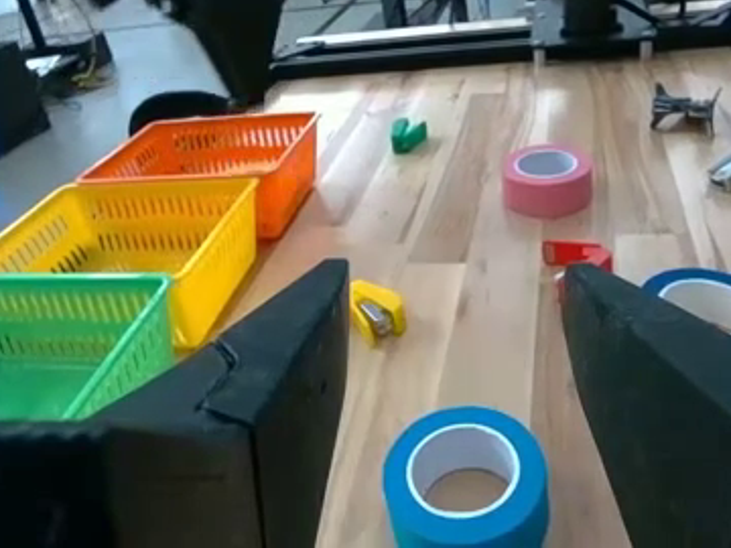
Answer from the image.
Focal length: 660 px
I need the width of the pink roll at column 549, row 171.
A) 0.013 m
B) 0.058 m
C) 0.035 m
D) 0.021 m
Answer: B
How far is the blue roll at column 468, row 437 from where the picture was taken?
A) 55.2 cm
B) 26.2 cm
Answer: B
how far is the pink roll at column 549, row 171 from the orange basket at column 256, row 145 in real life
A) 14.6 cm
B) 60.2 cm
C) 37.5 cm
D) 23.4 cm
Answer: D
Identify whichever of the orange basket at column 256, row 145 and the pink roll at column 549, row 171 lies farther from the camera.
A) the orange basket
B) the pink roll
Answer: A
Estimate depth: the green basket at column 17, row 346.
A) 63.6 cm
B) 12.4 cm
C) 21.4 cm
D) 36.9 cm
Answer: D
